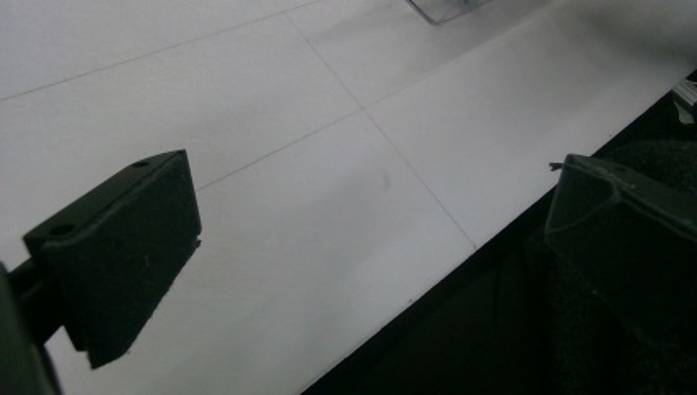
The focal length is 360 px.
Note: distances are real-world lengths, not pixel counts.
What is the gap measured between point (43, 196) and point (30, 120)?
44 mm

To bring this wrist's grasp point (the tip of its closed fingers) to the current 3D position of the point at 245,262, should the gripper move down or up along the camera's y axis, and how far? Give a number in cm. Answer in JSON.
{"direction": "down", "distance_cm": 3.5}

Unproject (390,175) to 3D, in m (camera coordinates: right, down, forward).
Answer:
(0.024, -0.013, 0.206)

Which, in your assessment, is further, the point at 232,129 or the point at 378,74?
the point at 378,74

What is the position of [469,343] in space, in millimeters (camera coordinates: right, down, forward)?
(79, 95, 233)

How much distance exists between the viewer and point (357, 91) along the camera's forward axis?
227 millimetres

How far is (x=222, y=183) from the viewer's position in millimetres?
184

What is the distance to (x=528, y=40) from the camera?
283 millimetres

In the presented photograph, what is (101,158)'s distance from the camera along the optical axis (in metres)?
0.176

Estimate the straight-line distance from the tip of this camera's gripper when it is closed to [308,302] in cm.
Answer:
8.5

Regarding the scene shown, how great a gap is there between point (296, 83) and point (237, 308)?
135 mm

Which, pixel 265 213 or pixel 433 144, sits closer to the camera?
pixel 265 213

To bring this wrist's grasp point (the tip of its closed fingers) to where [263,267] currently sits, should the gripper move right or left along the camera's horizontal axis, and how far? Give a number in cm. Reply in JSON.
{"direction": "left", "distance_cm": 4.5}

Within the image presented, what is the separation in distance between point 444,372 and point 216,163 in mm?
186

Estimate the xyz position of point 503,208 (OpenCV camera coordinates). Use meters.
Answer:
(0.093, 0.006, 0.213)

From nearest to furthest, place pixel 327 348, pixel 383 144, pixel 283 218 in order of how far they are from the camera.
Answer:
1. pixel 327 348
2. pixel 283 218
3. pixel 383 144

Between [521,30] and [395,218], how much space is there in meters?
0.206

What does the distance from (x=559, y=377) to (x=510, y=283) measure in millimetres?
63

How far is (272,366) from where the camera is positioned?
15.4cm

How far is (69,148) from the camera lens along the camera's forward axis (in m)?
0.175

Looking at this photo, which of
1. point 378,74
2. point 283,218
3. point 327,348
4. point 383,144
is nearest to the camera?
point 327,348

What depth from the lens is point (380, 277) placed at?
0.181 metres

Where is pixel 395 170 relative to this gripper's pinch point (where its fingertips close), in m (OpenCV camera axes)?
(0.022, -0.011, 0.100)

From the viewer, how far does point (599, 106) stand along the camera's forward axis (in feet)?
0.879

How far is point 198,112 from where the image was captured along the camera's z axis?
0.649ft

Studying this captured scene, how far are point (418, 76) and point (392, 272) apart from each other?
13.7cm

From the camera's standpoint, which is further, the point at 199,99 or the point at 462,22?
the point at 462,22
